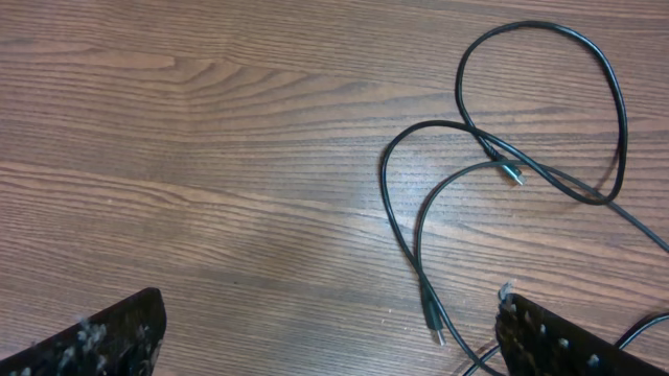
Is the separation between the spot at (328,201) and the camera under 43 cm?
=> yes
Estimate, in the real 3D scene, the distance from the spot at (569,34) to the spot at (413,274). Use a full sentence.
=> A string stretched from the spot at (569,34) to the spot at (413,274) would measure 27.2 cm.
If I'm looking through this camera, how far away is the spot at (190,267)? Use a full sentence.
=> The spot at (190,267) is at a depth of 30.4 cm.
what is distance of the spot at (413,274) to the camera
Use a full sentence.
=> The camera sees the spot at (413,274) at a depth of 29.8 cm.
